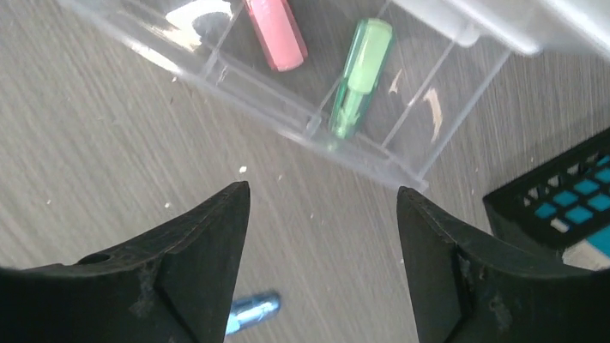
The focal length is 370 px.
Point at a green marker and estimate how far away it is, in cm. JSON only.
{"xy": [370, 44], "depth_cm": 24.9}
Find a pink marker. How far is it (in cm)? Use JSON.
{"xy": [268, 9], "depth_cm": 22.8}
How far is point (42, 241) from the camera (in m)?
0.266
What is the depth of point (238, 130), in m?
0.272
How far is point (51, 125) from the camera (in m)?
0.242
